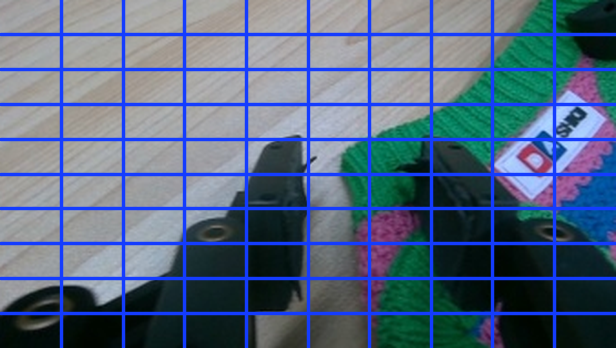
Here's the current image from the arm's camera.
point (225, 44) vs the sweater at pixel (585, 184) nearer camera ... The sweater at pixel (585, 184).
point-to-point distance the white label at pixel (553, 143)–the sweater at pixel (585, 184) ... 1.6 cm.
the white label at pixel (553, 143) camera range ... 10.6 cm.
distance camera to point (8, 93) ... 12.6 cm.
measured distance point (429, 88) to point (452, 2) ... 4.2 cm.
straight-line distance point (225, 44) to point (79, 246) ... 7.6 cm.
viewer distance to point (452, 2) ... 14.4 cm.
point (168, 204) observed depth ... 11.0 cm.
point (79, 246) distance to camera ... 10.5 cm.
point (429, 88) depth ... 12.8 cm.
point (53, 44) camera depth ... 13.4 cm.
